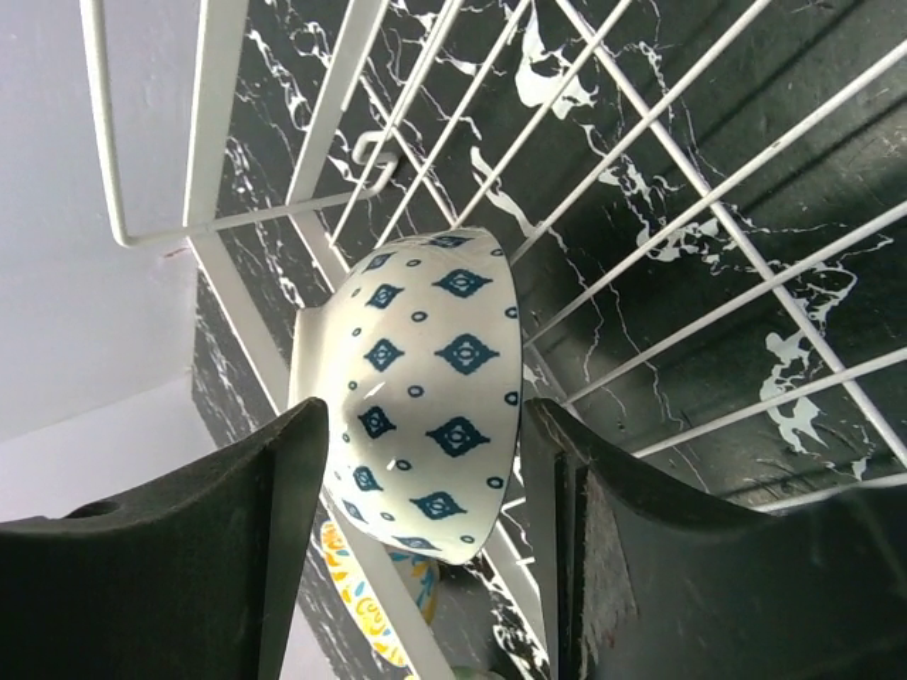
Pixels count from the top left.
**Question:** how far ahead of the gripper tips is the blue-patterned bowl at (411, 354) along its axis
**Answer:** 0.7 cm.

